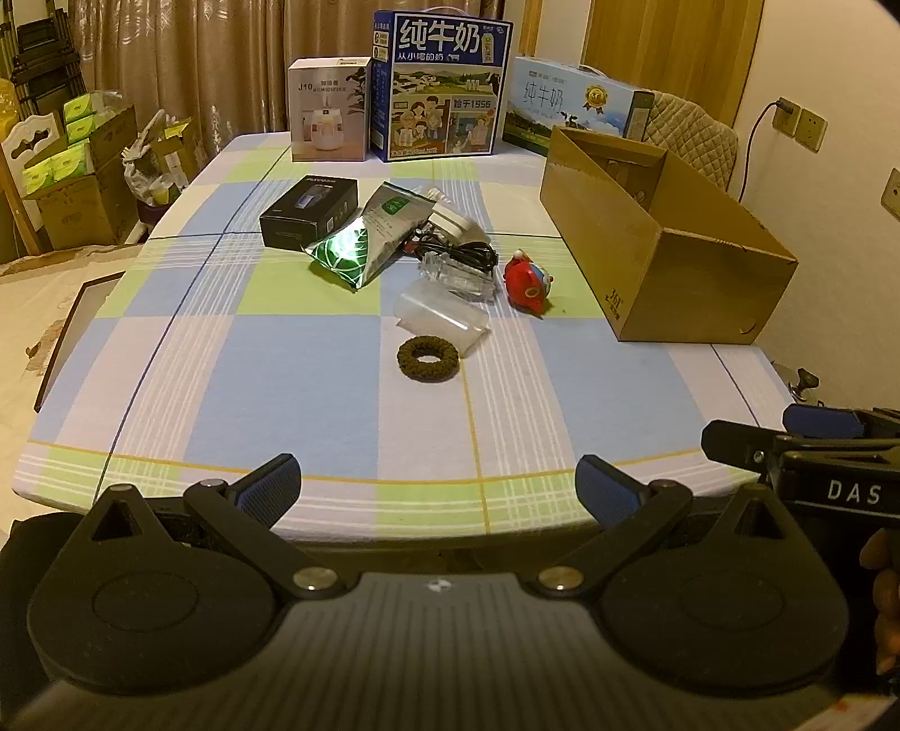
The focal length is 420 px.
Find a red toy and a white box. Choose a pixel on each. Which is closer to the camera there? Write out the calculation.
Red toy: pixel (527, 280), depth ≈ 39.5 cm
White box: pixel (329, 110), depth ≈ 60.3 cm
Comparison: 39.5 < 60.3
Closer: red toy
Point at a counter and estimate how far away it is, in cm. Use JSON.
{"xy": [236, 387], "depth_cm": 31.9}
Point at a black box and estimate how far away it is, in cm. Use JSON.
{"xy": [309, 209], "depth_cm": 45.8}
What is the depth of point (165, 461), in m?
0.260
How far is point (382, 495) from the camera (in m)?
0.269
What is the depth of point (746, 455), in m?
0.144
